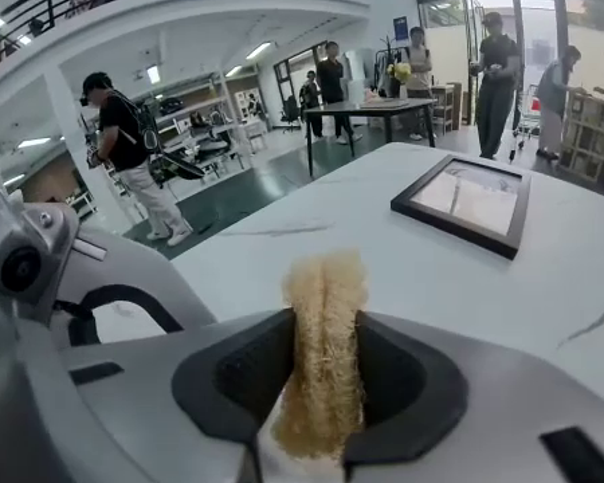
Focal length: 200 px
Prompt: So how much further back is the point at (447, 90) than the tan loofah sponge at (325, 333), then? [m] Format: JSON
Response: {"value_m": 2.09}

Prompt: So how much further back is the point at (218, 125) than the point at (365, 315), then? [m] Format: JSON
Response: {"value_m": 2.69}

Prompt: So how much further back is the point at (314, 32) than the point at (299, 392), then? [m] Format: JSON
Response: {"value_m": 3.12}

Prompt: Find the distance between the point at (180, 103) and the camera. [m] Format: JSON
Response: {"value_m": 2.25}

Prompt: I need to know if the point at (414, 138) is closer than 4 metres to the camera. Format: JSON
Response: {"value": true}

